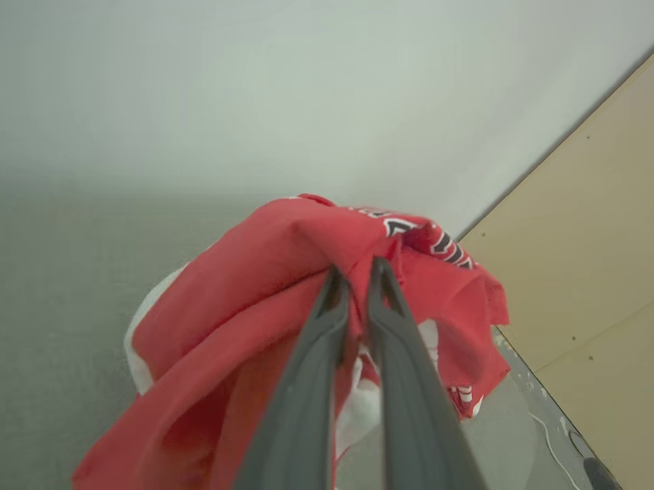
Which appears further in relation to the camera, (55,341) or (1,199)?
(1,199)

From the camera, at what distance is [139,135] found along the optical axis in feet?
1.525

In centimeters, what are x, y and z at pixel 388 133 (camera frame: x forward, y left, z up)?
(71.6, -13.7, 24.5)

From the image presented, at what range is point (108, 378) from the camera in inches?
10.00

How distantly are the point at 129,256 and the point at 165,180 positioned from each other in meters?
0.210

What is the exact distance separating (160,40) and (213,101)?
9.7 cm

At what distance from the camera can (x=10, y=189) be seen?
1.393ft

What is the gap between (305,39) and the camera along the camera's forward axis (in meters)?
0.488

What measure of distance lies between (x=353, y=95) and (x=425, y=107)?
0.686 ft

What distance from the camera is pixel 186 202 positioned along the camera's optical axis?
1.885 feet

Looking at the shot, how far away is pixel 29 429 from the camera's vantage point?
21.0 cm

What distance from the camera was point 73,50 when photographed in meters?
0.367

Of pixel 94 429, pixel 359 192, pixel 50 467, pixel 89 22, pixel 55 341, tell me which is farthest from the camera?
pixel 359 192

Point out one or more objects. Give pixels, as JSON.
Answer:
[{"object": "red cloth", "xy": [245, 314]}]

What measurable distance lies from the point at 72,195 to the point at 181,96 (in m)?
0.203

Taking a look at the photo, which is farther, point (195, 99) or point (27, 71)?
point (195, 99)

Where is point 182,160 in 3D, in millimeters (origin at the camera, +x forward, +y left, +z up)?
(519, 217, 128)

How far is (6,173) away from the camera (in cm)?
41.1
